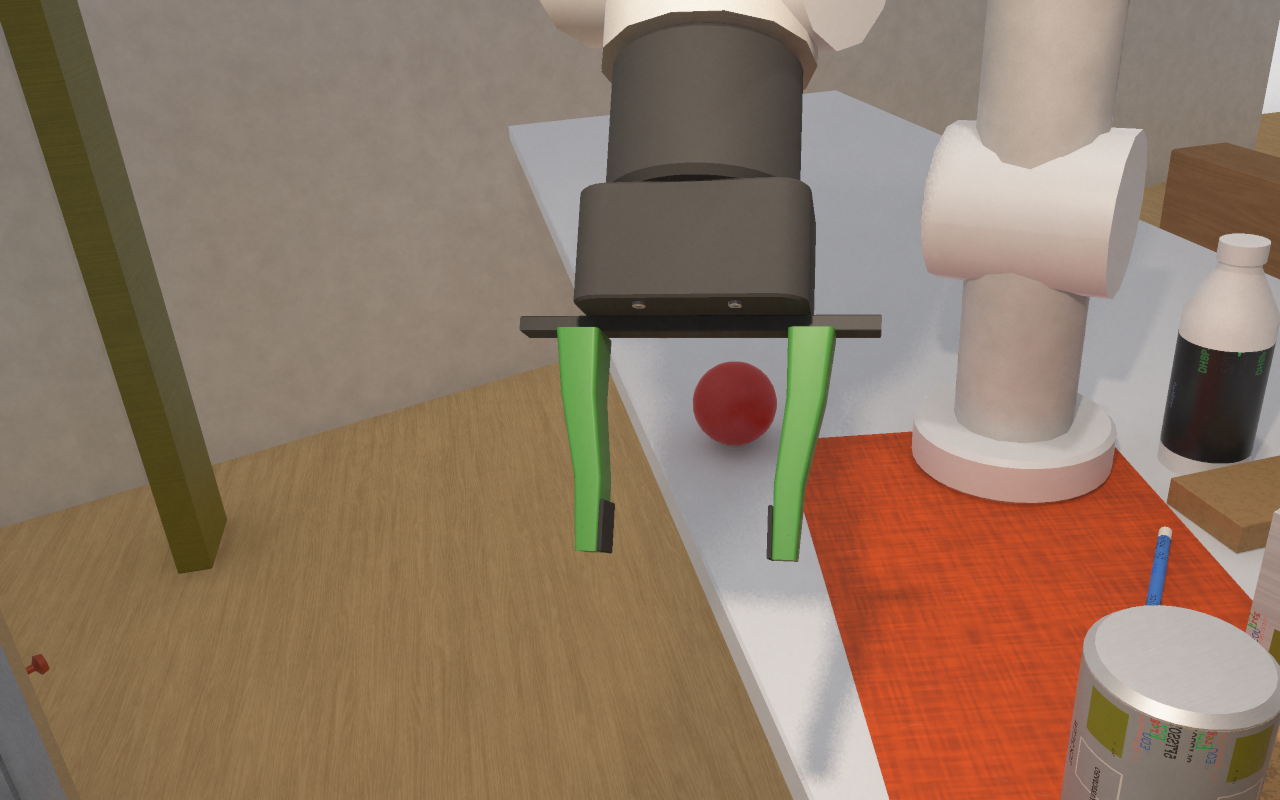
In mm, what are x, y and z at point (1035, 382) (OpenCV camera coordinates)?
(271, -12, 709)

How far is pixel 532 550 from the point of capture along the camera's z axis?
92.50 inches

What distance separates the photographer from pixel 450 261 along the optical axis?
2.984 metres

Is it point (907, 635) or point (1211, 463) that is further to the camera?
point (1211, 463)

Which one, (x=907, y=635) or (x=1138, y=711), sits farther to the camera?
(x=907, y=635)

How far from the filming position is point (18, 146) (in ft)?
7.686

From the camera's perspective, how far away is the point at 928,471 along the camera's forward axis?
29.91 inches

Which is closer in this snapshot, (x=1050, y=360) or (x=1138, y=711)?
(x=1138, y=711)

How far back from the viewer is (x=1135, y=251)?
1170mm

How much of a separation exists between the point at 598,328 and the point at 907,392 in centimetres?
57.0

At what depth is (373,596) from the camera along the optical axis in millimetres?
2234

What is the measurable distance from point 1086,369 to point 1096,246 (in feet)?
0.999

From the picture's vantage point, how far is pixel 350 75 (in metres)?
2.662

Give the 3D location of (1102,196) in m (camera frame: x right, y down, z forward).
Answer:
(0.279, -0.123, 0.625)

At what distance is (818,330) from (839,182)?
1.220 meters

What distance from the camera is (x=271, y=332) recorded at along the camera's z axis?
9.143 feet

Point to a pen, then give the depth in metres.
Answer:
(1159, 567), 0.637 metres

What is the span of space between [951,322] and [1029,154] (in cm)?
38.9
